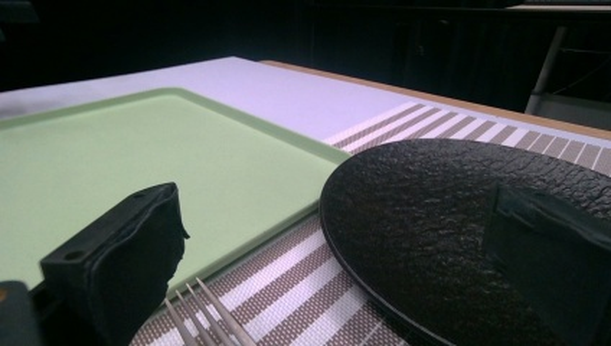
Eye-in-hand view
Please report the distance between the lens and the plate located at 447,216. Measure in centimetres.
About 20.6 centimetres.
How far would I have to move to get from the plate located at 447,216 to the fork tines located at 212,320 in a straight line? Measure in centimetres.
Looks like 15.5 centimetres.
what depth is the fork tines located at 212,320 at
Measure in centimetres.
15.3 centimetres.
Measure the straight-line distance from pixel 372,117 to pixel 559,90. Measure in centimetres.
approx 150.1 centimetres
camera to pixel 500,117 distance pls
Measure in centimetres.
Estimated at 39.0 centimetres.
